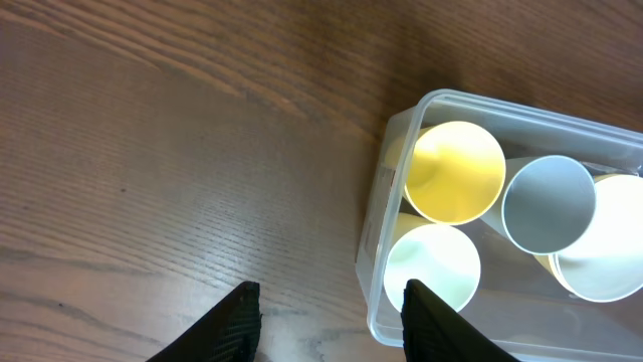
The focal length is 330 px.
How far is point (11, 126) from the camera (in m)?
0.273
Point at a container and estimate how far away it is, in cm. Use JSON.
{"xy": [548, 326], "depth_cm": 36.8}
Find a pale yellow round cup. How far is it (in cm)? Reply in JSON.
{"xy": [456, 172], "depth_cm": 28.4}
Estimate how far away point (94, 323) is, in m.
0.304
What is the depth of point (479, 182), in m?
0.254
